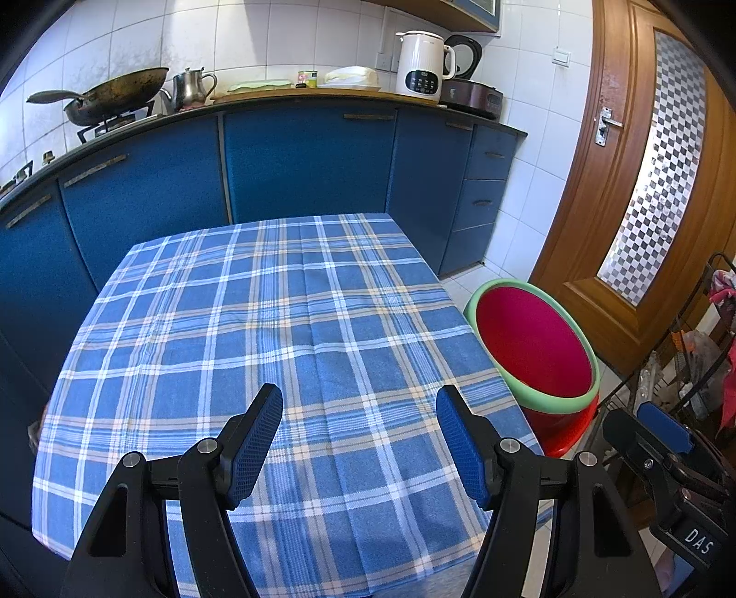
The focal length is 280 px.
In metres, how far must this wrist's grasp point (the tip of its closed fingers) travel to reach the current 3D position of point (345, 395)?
0.13

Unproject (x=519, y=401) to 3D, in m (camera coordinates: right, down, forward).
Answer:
(0.186, 0.103, 0.287)

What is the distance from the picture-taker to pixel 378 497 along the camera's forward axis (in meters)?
0.18

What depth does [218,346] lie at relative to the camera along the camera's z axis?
0.915ft

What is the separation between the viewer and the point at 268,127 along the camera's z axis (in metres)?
0.49

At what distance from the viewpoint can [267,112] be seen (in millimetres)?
469

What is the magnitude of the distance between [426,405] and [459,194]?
999 mm

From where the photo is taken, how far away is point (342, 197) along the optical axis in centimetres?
72.8

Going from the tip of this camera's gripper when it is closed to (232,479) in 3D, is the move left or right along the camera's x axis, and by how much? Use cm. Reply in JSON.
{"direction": "left", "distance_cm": 3.6}

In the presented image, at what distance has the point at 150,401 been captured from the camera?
21.7cm

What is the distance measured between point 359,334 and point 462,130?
901 mm

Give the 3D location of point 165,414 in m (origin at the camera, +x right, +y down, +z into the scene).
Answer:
(-0.187, 0.096, 0.211)

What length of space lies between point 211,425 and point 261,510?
0.292 feet

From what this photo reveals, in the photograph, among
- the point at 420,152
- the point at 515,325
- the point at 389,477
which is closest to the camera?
the point at 389,477

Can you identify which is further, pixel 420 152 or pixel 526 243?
pixel 526 243

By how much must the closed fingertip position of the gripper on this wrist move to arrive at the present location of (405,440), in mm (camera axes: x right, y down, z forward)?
(37, 72, 91)

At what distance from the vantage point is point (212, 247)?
424 millimetres

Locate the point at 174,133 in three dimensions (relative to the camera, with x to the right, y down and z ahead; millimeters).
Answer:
(-371, -359, 382)

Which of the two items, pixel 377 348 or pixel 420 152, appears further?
pixel 420 152

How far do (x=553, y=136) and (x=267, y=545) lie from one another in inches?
59.19

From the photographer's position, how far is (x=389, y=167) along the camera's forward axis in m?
0.75

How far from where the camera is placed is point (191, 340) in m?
0.28

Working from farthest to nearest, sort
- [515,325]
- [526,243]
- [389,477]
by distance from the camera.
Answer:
[526,243], [515,325], [389,477]

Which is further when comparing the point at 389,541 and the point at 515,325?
the point at 515,325

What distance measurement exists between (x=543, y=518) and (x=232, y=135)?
2.507 feet

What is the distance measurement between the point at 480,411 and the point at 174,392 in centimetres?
30.2

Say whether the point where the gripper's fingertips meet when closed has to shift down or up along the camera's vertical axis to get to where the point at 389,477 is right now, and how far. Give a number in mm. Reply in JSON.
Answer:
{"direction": "down", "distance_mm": 95}
